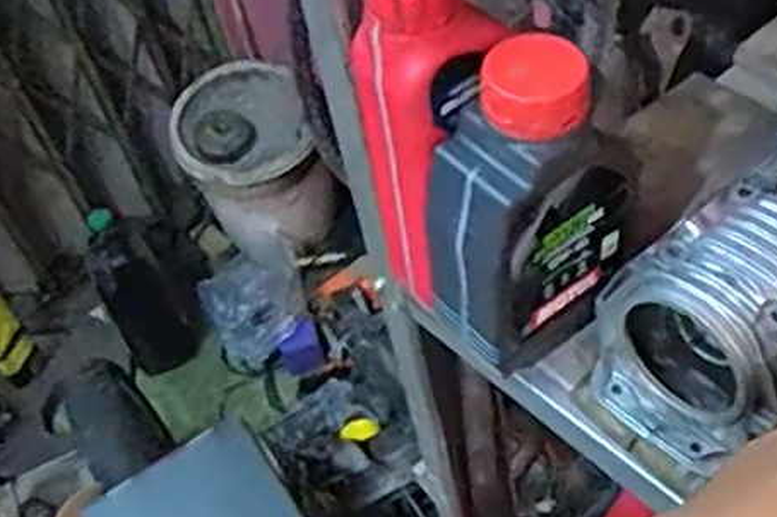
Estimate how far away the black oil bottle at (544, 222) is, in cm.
56.6
